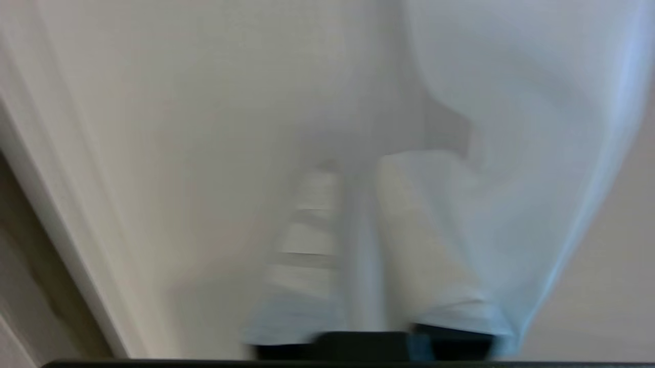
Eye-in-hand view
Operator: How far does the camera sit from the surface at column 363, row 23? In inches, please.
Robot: 6.7
